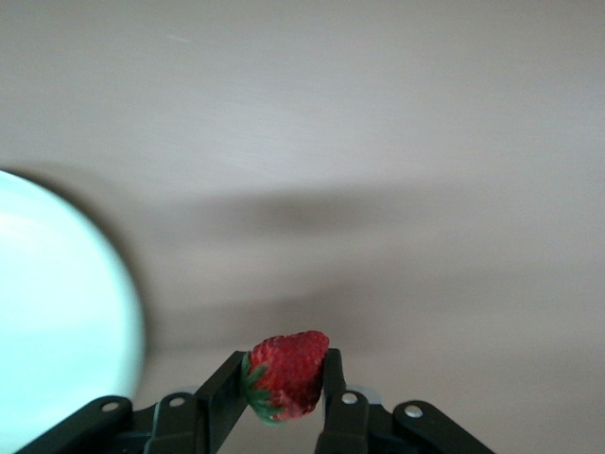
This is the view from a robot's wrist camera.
> Say the depth of the strawberry @ 286,374.
13.3 cm
> How much distance separates the camera from the spot at pixel 7,283?
23.1 cm
> From the viewpoint of this shot, is the spot at pixel 353,66 under 13 cm away? Write 1 for yes and 0 for no.
0
> Report the depth value at the spot at pixel 444,365.
25.9 cm
> How far is the spot at pixel 105,172 from where the picture was taken?
23.1 cm
